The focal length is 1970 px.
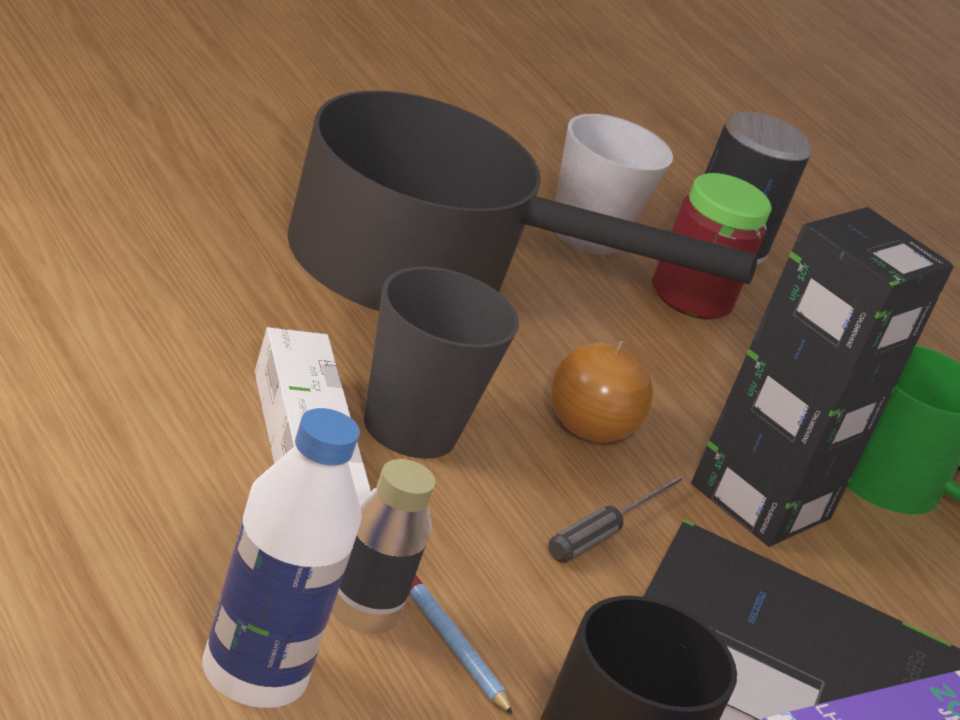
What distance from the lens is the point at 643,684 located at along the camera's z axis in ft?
3.444

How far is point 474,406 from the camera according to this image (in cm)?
126.1

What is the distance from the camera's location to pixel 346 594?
1.103 metres

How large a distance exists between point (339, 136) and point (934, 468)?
499 mm

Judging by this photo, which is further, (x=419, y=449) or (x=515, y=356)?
(x=515, y=356)

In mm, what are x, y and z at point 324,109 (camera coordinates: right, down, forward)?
(-113, -182, 1431)

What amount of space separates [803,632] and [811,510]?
144 millimetres

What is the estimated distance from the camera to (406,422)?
1.249 m

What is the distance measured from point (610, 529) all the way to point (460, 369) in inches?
5.51

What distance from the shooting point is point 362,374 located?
1.330m

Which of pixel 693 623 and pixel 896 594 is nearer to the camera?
pixel 693 623

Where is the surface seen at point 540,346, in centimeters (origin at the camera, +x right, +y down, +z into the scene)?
(4.4, -1.0, 142.8)

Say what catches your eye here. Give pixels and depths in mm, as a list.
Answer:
- pen [459, 645]: 1112 mm
- cup [607, 177]: 1523 mm

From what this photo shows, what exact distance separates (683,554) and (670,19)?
0.966m

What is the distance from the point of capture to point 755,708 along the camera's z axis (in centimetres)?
111.4

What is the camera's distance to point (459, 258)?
1387 mm

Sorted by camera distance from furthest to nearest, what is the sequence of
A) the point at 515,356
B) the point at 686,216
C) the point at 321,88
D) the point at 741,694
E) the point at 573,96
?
the point at 573,96 → the point at 321,88 → the point at 686,216 → the point at 515,356 → the point at 741,694

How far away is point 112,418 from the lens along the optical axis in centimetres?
120.9
